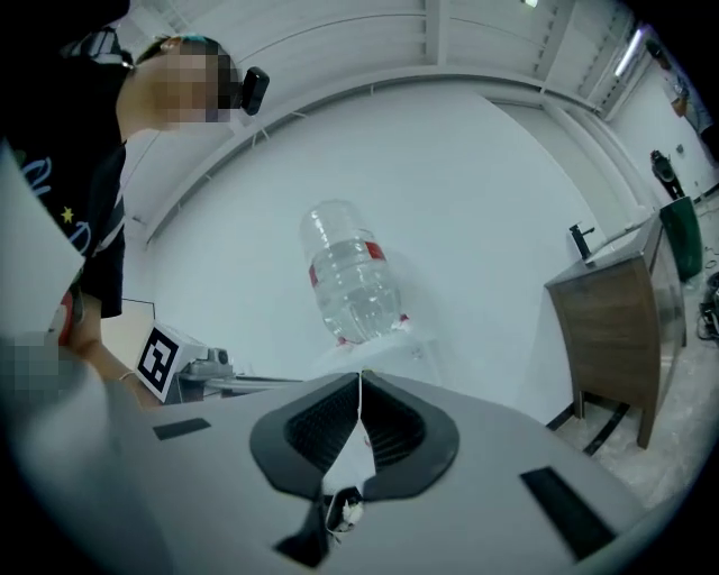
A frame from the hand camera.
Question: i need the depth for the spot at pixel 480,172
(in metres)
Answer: 0.708

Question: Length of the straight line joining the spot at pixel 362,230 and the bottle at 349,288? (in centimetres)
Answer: 17.9

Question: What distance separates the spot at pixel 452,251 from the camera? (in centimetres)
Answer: 66.9

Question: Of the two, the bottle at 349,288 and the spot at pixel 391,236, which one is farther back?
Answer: spot at pixel 391,236

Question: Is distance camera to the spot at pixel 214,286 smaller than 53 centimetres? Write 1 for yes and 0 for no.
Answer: 0

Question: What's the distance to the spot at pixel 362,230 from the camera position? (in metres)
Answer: 0.484

